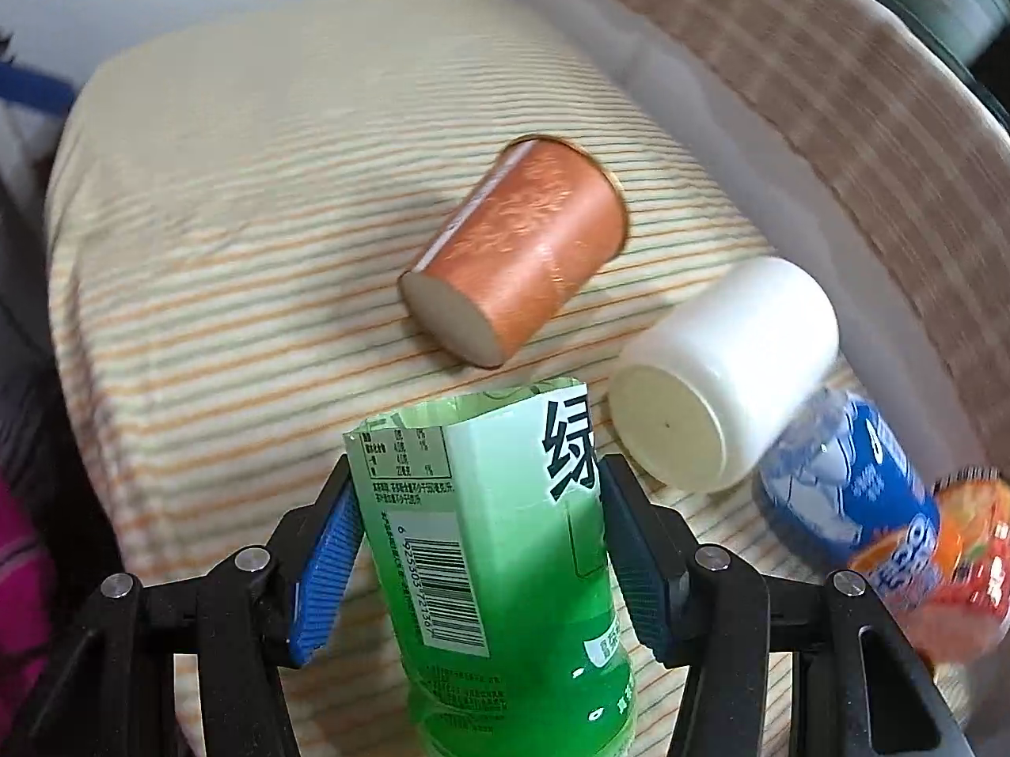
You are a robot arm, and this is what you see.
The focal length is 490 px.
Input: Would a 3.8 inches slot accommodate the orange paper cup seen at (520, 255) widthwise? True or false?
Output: true
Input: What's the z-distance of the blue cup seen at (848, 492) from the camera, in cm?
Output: approximately 15.3 centimeters
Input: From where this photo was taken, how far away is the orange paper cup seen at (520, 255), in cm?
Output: approximately 16.9 centimeters
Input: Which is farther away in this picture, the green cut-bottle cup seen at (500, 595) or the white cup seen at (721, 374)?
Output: the white cup
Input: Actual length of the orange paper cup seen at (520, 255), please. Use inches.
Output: approximately 3.9 inches
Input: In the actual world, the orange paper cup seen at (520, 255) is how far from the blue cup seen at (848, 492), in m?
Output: approximately 0.167 meters
